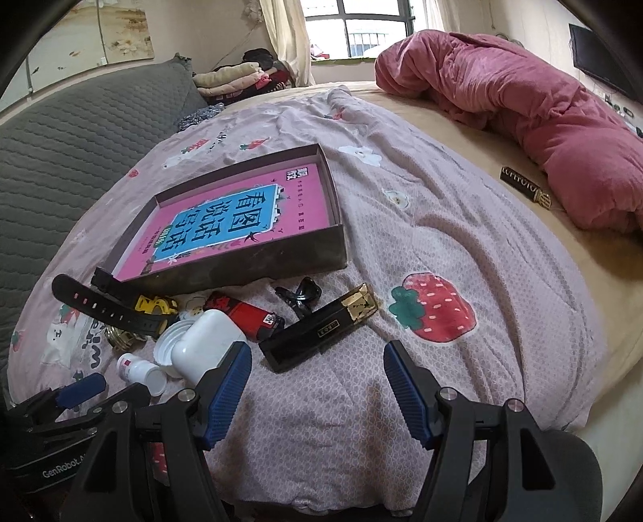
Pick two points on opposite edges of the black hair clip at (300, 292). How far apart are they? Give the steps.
True size ≈ 2.7 cm
Endpoints: (288, 305), (313, 281)
Apparent size = √((313 - 288)² + (305 - 281)²) = 35 px
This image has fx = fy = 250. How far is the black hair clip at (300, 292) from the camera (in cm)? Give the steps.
Depth = focal length · true size / apparent size = 250 · 2.7 / 35 = 19.3 cm
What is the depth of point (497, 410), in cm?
6.4
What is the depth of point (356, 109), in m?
0.477
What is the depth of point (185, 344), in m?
0.135
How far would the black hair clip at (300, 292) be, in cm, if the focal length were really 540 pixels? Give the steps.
Depth = focal length · true size / apparent size = 540 · 2.7 / 35 = 41.7 cm
